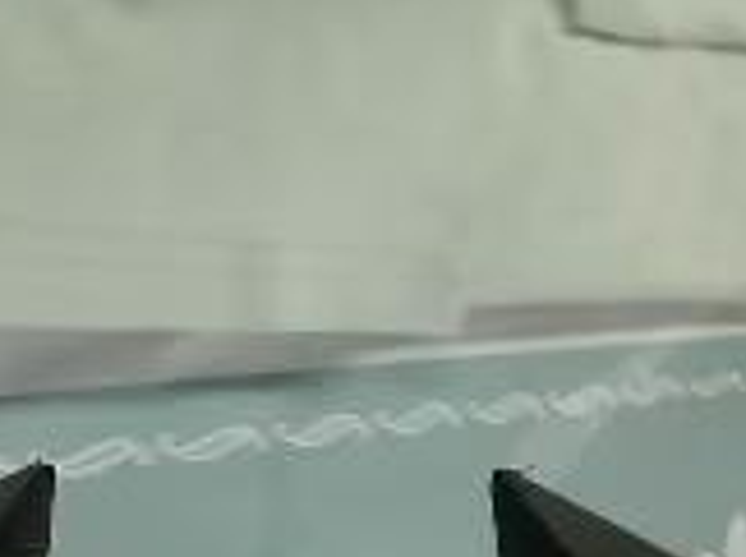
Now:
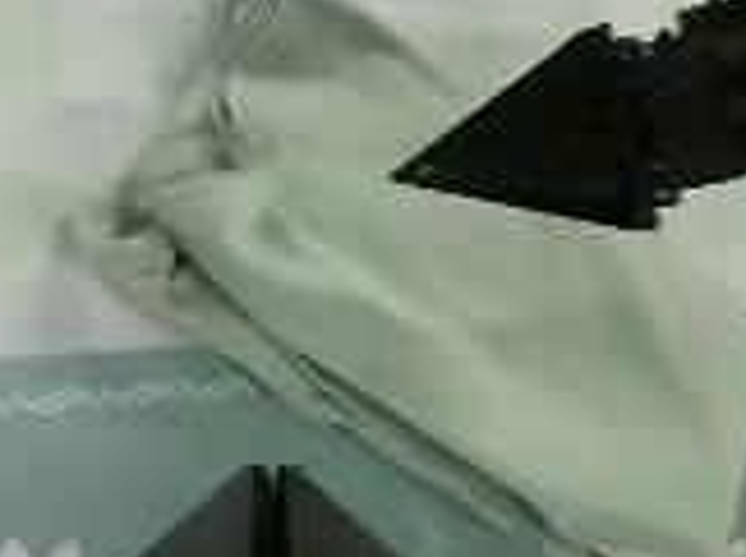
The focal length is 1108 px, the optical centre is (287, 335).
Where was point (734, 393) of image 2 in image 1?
out of view
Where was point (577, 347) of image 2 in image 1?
[744, 359]
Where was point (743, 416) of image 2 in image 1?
out of view
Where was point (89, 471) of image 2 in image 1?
[123, 549]
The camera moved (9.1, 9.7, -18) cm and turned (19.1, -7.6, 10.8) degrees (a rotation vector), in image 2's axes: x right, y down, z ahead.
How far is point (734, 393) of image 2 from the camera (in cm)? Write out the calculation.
Same point in image 1: out of view, so can't triangulate
Depth by eye: about 57.4 cm
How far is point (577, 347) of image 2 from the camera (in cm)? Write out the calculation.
Same point in image 1: (744, 359)
Lens distortion: small
Corrected for the turn = (744, 359) rotated by (-19.1, 7.6, -10.8) degrees = (992, 643)
Parallax in x = 992 - 577 = 415 px
Pixels from centre = 992 - 287 = 705 px
Depth = (focal length * move right - pixels from centre * move ahead) / parallax = (1108 * 9.1 - 705 * (-18)) / 415 = (10082.8 - (-12690)) / 415 = 22772.8 / 415 = 54.9 cm
